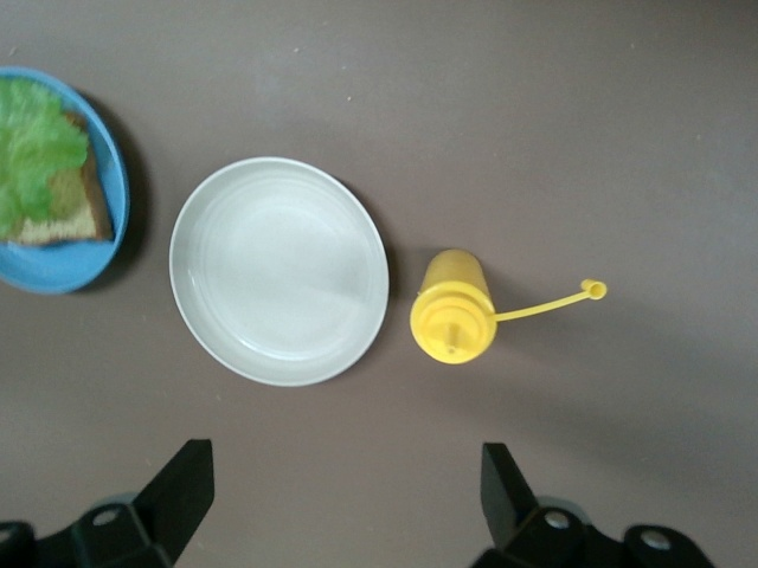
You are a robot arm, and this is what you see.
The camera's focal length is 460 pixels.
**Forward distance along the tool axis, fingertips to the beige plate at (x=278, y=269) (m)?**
The beige plate at (x=278, y=269): 0.254 m.

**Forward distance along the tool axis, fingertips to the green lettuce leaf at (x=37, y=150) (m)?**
The green lettuce leaf at (x=37, y=150): 0.254 m.

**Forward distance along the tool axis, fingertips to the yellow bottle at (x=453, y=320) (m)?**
The yellow bottle at (x=453, y=320): 0.082 m.

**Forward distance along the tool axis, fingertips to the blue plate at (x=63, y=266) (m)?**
The blue plate at (x=63, y=266): 0.293 m.

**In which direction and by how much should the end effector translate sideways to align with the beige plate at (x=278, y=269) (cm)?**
7.9 cm to the left.

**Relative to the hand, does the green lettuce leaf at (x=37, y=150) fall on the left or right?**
Easy: left.

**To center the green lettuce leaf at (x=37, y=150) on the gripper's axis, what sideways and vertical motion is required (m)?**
It's 0.288 m to the left and 0.150 m up.

